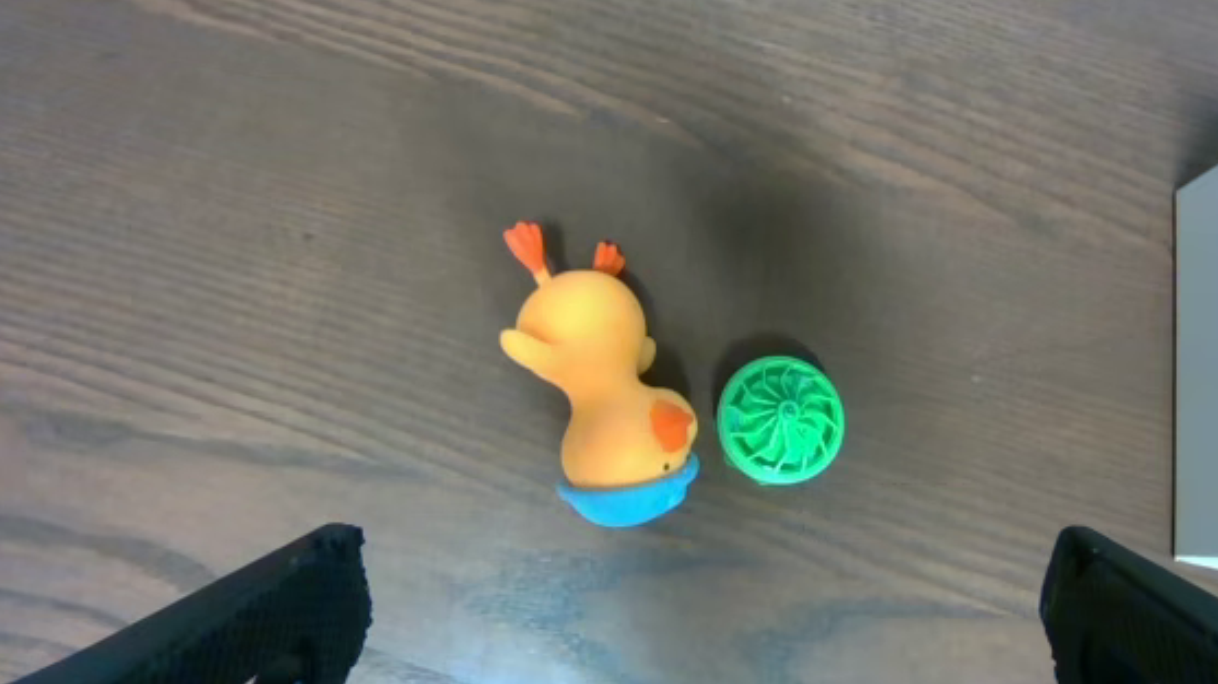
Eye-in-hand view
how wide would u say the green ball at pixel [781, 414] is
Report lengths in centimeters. ~5.1 centimeters
